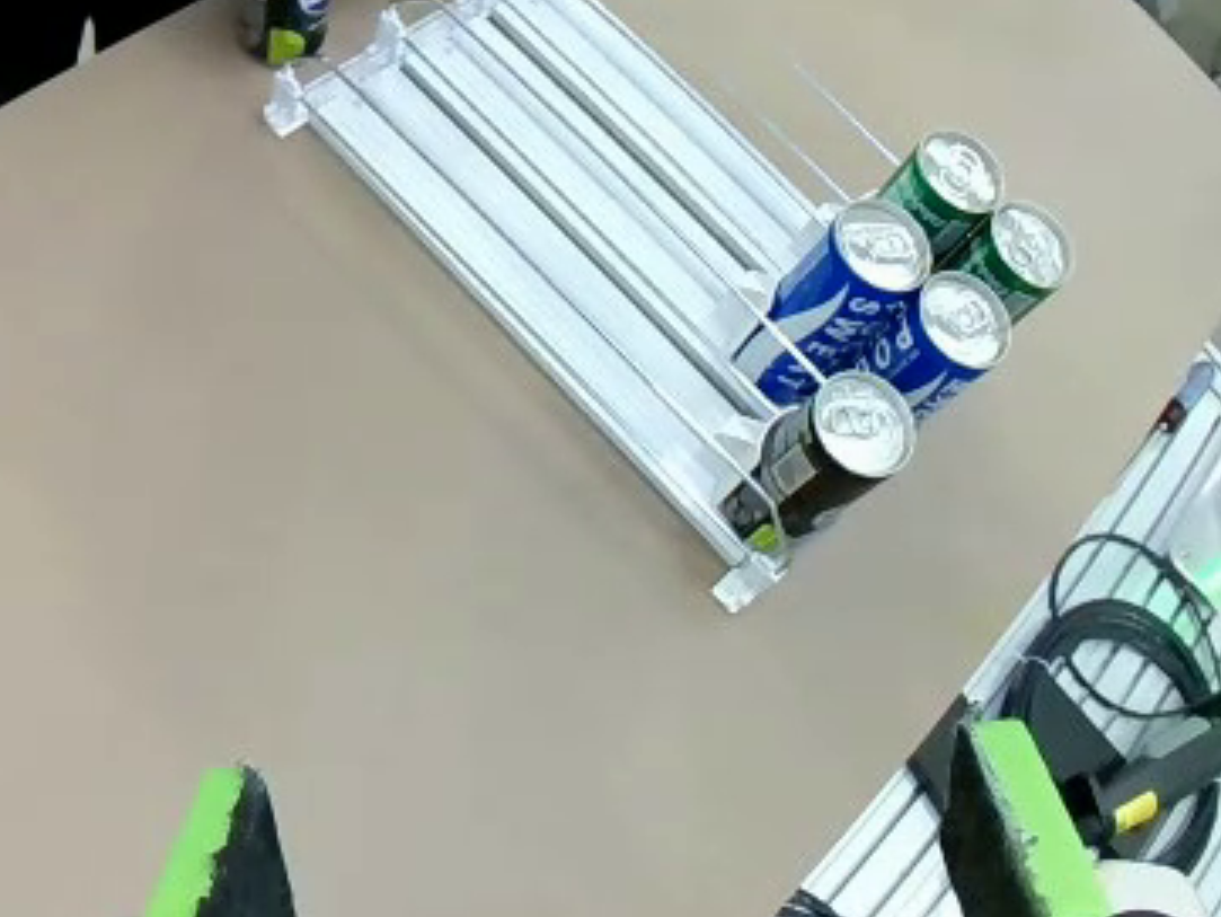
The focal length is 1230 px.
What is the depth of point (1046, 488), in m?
0.702
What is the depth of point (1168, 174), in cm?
85.6
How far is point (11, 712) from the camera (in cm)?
51.5
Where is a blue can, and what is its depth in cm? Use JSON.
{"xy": [867, 269], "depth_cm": 55.1}
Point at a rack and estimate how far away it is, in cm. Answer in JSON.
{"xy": [566, 167], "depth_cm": 70.2}
